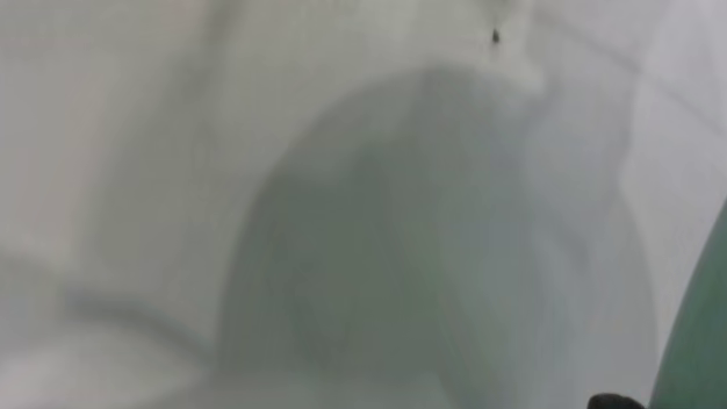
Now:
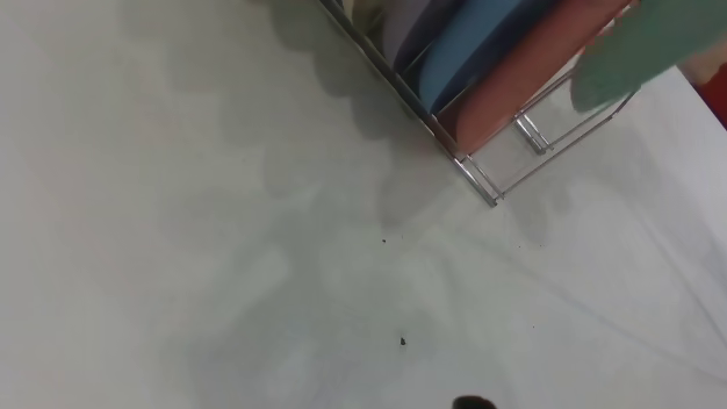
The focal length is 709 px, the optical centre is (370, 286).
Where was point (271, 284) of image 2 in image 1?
out of view
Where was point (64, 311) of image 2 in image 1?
out of view
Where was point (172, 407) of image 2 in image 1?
[110, 138]
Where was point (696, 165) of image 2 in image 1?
out of view
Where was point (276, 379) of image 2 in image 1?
[292, 99]
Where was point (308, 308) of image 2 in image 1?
out of view
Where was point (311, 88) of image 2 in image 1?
out of view
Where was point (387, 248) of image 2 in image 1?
out of view
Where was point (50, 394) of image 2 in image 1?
out of view
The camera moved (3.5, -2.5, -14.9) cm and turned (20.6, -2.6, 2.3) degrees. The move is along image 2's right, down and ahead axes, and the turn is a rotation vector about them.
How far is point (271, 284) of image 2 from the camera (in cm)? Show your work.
Match in image 1: out of view, so can't triangulate
Depth: about 39.8 cm
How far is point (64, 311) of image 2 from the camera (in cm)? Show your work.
Match in image 1: out of view, so can't triangulate
Depth: about 33.2 cm
